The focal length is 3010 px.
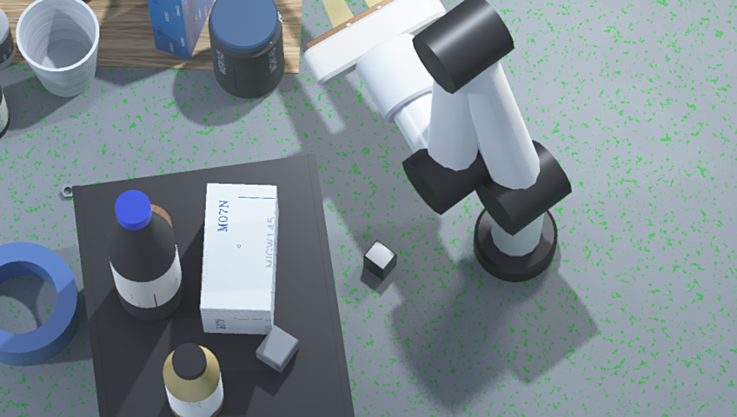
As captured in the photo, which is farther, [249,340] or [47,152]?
[47,152]

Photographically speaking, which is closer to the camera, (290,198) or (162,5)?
(290,198)

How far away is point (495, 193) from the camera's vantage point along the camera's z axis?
2860 mm

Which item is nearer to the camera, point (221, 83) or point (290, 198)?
point (290, 198)

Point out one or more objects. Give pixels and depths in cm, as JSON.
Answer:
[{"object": "box", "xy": [239, 259], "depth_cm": 268.7}, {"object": "block", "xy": [277, 348], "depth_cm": 271.3}]

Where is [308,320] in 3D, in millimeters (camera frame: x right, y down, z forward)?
(-55, 102, 2746)

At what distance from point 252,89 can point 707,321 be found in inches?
20.47

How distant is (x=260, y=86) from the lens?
3.073 meters

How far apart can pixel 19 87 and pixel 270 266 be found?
21.18 inches

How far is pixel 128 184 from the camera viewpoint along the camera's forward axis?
2.788 metres

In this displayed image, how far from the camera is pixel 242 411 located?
2.718 meters

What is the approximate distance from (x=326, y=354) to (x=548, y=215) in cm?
39.0

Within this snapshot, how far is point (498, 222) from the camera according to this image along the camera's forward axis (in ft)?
9.548

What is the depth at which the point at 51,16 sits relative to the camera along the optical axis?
10.048 ft

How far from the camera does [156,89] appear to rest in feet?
10.210

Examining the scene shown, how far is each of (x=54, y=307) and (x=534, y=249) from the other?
19.18 inches

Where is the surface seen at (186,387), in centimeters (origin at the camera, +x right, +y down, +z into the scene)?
(-15.9, 15.6, 262.1)

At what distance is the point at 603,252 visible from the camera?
3055 mm
